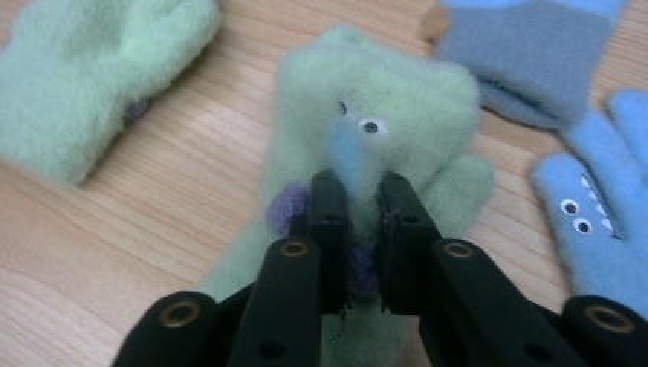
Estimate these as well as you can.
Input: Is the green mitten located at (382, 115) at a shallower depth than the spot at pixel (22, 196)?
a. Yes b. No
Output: a
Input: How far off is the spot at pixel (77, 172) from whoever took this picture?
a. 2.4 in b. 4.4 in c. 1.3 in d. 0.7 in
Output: b
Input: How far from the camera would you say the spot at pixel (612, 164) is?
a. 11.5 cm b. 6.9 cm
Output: a
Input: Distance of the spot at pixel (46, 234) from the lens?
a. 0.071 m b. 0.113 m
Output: b
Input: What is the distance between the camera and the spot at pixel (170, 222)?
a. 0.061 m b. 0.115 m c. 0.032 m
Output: b
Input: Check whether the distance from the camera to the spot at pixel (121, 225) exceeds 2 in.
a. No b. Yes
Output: b
